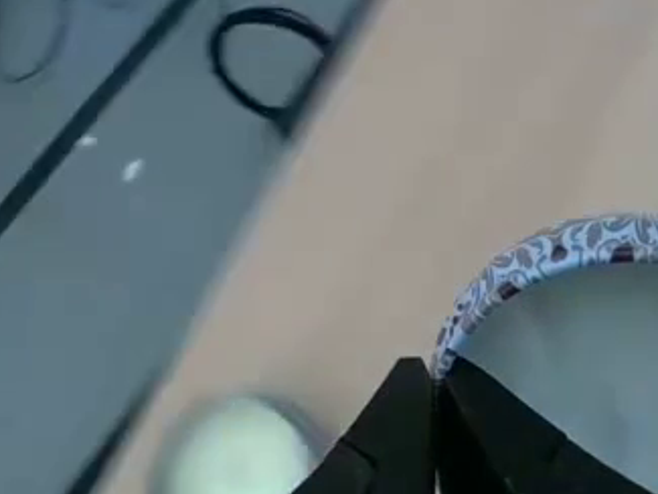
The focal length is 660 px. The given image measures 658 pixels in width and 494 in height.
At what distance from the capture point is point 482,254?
0.813 feet

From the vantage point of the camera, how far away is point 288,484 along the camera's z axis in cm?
20.6

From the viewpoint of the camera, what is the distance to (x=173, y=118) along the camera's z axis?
1632 mm

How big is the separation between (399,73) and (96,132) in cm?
155.0

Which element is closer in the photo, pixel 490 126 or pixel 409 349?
pixel 409 349

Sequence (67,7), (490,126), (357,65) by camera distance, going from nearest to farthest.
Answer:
(490,126), (357,65), (67,7)

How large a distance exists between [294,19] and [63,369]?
0.98 m

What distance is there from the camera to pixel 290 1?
164.4 centimetres

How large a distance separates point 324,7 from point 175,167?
0.53 metres

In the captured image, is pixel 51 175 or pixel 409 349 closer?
pixel 409 349

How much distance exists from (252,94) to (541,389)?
1.52 metres

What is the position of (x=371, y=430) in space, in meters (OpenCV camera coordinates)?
(0.005, 0.022, 0.077)

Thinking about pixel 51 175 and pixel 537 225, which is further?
pixel 51 175

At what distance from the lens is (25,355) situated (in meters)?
1.53

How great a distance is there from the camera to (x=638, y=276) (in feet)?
0.34

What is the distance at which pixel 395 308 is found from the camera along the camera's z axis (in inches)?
9.86

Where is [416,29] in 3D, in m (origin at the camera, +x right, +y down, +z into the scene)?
(0.039, -0.097, 0.292)

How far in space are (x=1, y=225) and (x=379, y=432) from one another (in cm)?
180.9

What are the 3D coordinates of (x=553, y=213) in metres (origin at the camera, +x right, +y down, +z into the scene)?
(0.086, -0.013, 0.246)

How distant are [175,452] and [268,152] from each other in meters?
1.32

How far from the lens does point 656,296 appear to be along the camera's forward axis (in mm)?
101

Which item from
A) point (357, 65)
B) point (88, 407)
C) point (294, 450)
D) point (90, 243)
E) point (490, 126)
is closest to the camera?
point (294, 450)

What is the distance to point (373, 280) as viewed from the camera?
25.7 centimetres
